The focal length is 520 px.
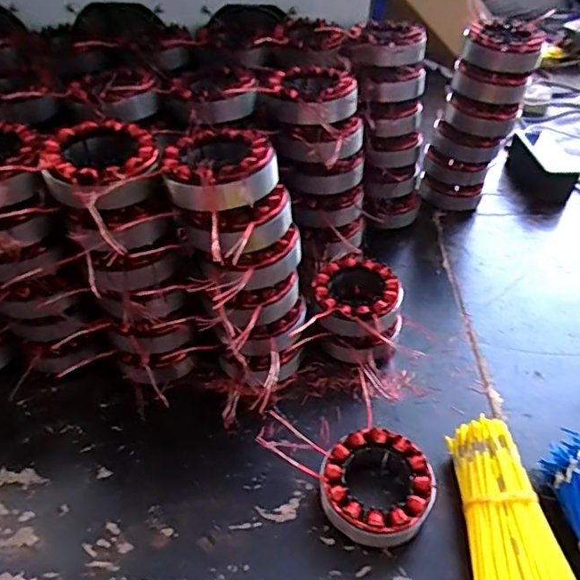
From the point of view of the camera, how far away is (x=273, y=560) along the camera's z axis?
394 millimetres

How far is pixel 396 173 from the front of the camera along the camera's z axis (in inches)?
25.85

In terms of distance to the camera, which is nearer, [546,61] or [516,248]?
[516,248]

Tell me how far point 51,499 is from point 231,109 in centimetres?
38.3

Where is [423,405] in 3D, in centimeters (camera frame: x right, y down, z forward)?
(12.9, 11.1, 49.6)

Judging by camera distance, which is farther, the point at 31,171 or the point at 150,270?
the point at 150,270

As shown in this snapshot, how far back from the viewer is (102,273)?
0.423 meters

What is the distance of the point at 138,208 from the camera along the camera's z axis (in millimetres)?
416

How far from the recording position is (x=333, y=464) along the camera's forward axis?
414 mm

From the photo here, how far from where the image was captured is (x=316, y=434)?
1.584ft

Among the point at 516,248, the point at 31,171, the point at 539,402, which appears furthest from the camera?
the point at 516,248

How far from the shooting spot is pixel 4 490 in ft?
1.439

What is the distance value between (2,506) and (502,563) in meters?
0.391

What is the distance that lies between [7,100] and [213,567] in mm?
432

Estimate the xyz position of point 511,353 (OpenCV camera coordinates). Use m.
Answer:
(0.234, 0.067, 0.542)

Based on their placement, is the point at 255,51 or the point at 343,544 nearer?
the point at 343,544

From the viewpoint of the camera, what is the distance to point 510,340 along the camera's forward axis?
0.555 meters

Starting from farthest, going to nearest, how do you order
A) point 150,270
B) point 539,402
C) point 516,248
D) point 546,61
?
point 546,61, point 516,248, point 539,402, point 150,270

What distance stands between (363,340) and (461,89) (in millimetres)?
340

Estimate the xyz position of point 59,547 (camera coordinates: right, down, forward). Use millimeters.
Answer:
(-178, 199, 401)

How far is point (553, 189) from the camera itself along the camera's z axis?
73.6 cm

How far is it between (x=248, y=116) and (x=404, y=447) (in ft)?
1.141

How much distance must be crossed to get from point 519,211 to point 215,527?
600 millimetres
